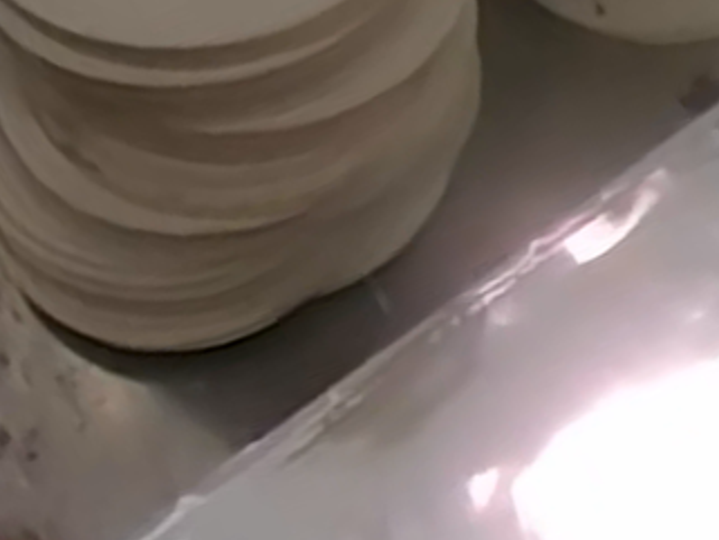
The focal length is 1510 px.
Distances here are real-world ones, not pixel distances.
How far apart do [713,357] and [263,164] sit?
0.181 meters

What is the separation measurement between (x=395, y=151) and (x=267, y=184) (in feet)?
0.168

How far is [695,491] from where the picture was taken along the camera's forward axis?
20.61 inches

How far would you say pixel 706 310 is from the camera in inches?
21.72

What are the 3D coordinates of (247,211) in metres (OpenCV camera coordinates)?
(-0.036, -0.019, 0.502)

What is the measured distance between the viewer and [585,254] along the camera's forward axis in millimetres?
559

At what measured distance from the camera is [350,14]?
17.58 inches

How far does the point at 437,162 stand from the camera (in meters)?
0.557

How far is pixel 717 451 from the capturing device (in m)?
0.529

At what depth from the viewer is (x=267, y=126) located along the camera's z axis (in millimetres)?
466

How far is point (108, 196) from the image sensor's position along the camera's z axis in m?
0.518

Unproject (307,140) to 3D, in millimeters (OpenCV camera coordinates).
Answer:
(-16, -41, 476)

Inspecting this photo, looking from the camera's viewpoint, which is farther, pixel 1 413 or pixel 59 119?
pixel 1 413

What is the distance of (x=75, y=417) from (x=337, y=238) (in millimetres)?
118

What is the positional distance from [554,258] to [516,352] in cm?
3.9

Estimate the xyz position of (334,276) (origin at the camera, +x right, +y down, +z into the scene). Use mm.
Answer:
(-9, 2, 568)

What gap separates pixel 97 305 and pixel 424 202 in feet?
0.407

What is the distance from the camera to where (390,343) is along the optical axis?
0.558 meters
